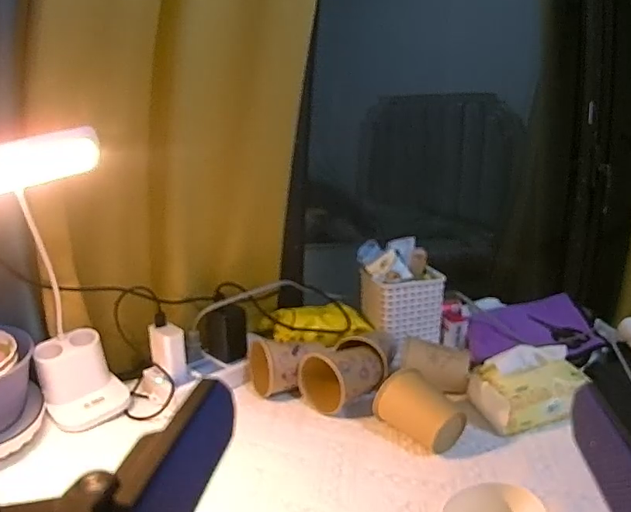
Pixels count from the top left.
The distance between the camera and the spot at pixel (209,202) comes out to 57.1 cm.
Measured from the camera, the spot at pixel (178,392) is 52.5 cm away.
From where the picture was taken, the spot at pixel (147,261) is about 57.5 cm away.
